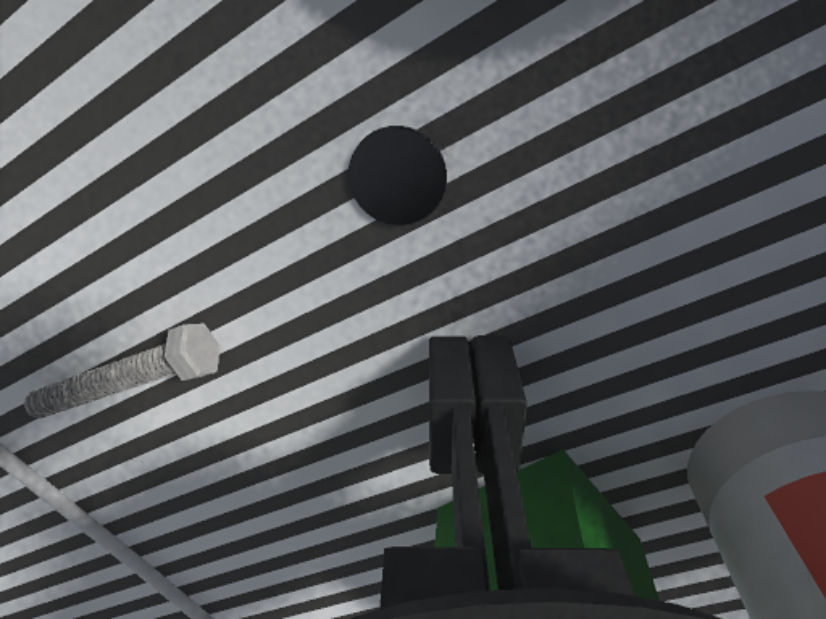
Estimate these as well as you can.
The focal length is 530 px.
Which vertical way does the arm shift, in its camera's picture, to aim straight at the coin at (397, 174)? Reply in plain English.

Up, in its own frame.

How far left/right must the TCP travel to sit in line with the bolt at (179, 357) in centimetres? Round it. Reply in plain English.

Best guess: 7 cm left.

Find how much the spot at pixel (204, 610) is above or below the end effector axis, per the wrist camera. (in centimetres) Round it. Reply in plain English.

12 cm down relative to the gripper axis.

For the next grasp on the coin at (397, 174), shift left or shift right? Reply in plain English.

Looks like left.

To line the tool tip up with the spot at pixel (197, 199), do you move up or down in the image? Reply in plain English.

Go up.

Q: lateral offset of the spot at pixel (204, 610) from the end effector's fingertips. (in centimetres) Round it. Reply in plain English.

Roughly 9 cm left.

Current distance from fingertips to the spot at pixel (246, 363) in centimetres? Round it. Reply in plain English.

That's about 6 cm.

